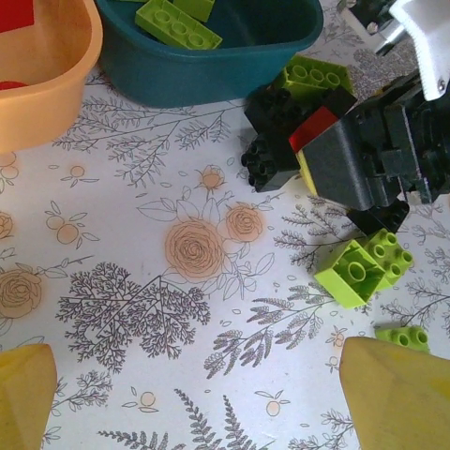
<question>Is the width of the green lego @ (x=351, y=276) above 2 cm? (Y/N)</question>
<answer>Y</answer>
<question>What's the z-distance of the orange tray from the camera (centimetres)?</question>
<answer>25.1</answer>
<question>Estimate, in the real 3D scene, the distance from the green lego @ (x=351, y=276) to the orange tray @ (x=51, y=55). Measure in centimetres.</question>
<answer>25.0</answer>
